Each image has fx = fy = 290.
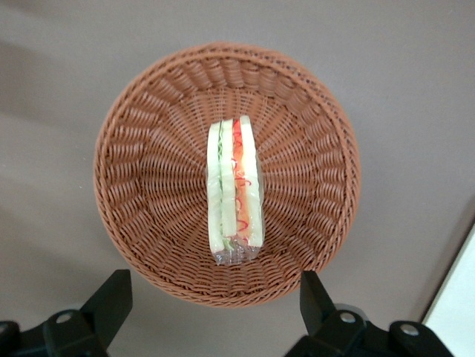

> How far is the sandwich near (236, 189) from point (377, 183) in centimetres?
Around 20.2cm.
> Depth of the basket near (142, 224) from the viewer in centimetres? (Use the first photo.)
Around 35.8cm.
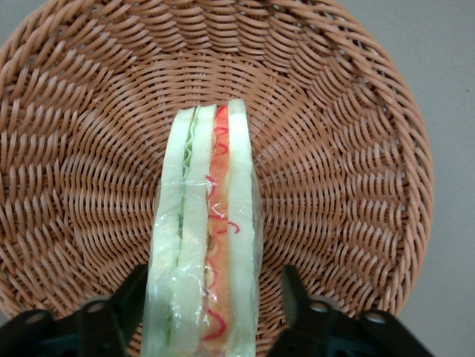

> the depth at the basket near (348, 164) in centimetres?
Around 20.5cm.
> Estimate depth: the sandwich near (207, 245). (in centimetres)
Around 13.2cm.
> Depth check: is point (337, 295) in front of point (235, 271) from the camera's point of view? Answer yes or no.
No.
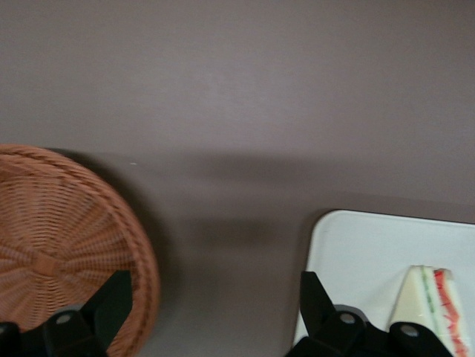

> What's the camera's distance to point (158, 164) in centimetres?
Around 33.9cm.
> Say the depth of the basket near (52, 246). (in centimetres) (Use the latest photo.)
Around 35.0cm.
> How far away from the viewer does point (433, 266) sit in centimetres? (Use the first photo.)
Around 38.0cm.
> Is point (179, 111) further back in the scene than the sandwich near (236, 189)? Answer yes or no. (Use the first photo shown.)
Yes.
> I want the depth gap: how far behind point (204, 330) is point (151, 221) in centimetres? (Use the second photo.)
Around 10.6cm.
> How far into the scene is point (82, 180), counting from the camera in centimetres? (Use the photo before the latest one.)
Around 21.8cm.
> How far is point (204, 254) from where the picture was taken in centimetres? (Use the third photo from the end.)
Around 37.3cm.
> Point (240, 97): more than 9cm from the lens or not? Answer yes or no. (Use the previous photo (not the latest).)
Yes.
